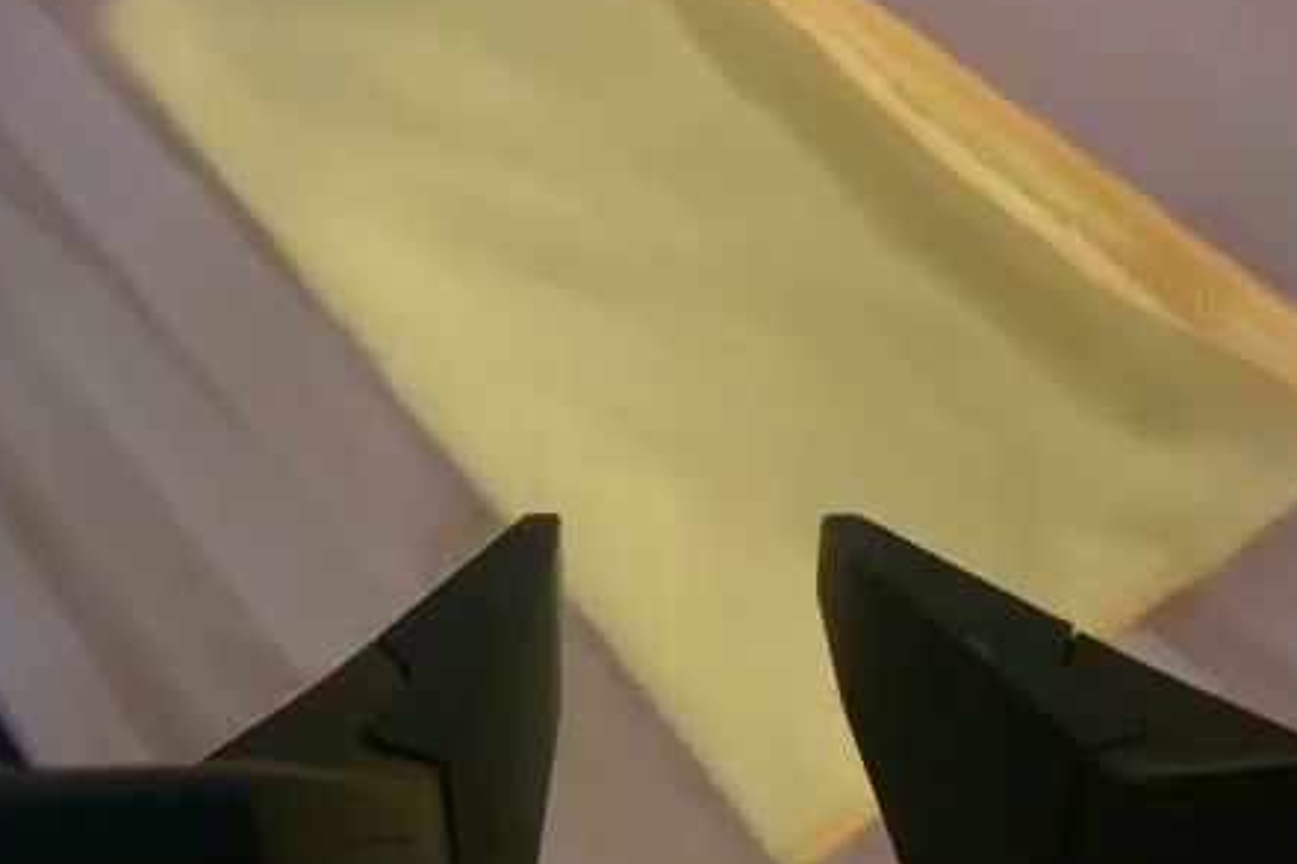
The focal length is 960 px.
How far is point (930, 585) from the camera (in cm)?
8.6
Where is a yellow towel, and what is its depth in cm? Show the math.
Location: (750, 293)
Edge pixels: (444, 442), (928, 47)
Size in pixels = √((928 − 444)² + (442 − 47)²) = 625 px
Real size ≈ 14.9 cm
Distance = focal length × real size / size in pixels = 960 × 14.9 / 625 = 22.9 cm
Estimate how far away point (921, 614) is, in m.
0.081
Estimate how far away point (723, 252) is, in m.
0.213
